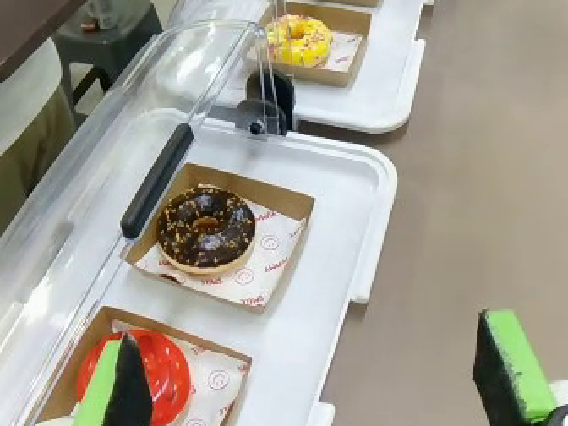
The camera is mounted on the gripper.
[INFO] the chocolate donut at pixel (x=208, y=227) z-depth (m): 0.563
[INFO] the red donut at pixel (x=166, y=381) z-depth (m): 0.466
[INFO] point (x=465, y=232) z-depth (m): 0.596
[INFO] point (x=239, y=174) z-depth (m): 0.601
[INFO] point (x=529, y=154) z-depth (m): 0.657
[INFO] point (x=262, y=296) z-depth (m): 0.543
